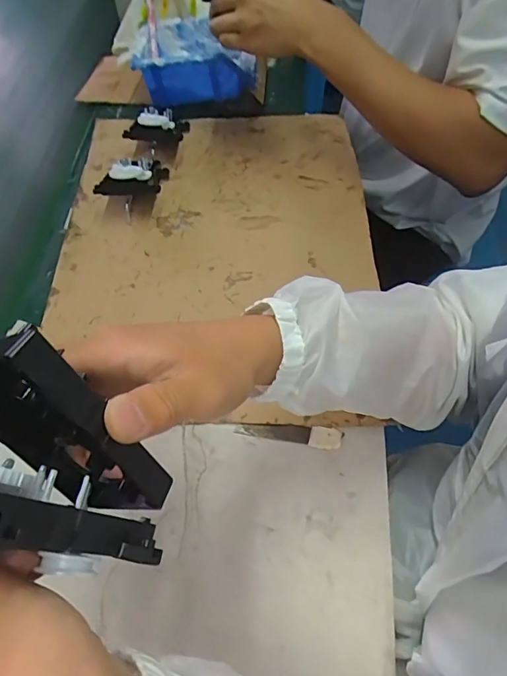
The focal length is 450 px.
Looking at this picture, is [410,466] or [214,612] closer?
[214,612]

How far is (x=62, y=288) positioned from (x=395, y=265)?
1.831 feet

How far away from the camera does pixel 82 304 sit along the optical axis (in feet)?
1.716

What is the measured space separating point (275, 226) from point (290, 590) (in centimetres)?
41.0

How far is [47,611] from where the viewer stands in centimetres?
15.9

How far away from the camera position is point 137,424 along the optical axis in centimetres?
19.1

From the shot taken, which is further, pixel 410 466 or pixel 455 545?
pixel 410 466

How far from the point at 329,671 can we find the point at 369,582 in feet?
0.227

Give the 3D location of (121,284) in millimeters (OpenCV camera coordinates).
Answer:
(-159, -65, 544)

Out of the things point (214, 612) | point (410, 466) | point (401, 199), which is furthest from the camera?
point (401, 199)

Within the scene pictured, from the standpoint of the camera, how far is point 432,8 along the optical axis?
1.933 feet

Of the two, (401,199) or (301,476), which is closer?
(301,476)

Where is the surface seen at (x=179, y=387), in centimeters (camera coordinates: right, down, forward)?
(-3.4, 2.3, 21.0)

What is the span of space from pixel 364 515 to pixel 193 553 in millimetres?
149

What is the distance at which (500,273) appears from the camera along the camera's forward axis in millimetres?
356

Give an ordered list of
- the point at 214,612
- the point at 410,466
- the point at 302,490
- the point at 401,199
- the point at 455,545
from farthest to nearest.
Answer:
the point at 401,199, the point at 410,466, the point at 302,490, the point at 214,612, the point at 455,545

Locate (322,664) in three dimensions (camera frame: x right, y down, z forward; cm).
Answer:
(5.0, 23.8, 33.0)

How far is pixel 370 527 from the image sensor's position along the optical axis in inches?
15.24

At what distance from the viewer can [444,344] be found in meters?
0.342

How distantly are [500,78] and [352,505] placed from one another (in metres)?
0.453

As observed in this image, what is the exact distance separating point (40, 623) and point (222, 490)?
26.0cm

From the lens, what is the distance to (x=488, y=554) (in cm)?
26.5

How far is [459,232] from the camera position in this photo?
0.757 metres
